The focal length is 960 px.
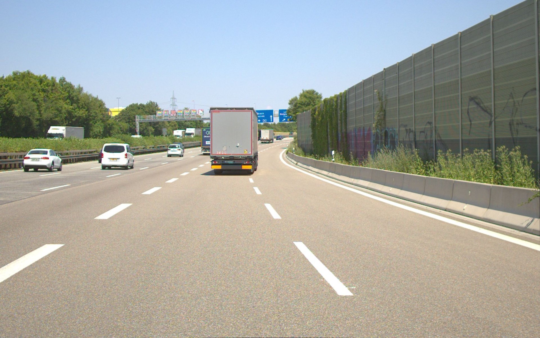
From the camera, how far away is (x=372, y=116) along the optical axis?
5609cm

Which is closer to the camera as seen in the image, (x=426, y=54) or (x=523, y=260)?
(x=523, y=260)

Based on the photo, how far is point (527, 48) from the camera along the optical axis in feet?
84.7

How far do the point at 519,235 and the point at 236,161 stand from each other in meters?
38.6

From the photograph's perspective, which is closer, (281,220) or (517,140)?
(281,220)

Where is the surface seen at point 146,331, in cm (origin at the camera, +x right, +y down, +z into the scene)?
(-104, 140, 820)

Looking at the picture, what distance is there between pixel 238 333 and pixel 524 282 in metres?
4.77

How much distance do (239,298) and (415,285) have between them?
7.51 ft

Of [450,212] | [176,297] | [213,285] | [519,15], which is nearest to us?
[176,297]

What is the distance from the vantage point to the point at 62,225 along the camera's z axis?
19338 mm

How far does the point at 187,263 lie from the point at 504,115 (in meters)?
17.1

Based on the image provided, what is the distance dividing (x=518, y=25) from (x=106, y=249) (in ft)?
52.1

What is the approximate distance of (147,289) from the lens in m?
10.6

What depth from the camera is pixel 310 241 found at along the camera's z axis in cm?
1649

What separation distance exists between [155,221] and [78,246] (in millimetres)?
5349

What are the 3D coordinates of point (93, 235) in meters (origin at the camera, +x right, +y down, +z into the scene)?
(-3.08, 1.23, 17.02)

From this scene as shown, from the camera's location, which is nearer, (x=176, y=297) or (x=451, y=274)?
(x=176, y=297)

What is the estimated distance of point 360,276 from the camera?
11.9m

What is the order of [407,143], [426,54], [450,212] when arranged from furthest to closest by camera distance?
[407,143]
[426,54]
[450,212]

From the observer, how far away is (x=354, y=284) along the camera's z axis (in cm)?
1120

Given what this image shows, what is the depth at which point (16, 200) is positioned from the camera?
28.0m

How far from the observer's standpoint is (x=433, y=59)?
1484 inches

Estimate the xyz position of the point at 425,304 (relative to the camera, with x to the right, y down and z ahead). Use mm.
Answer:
(1595, 1395, 9782)
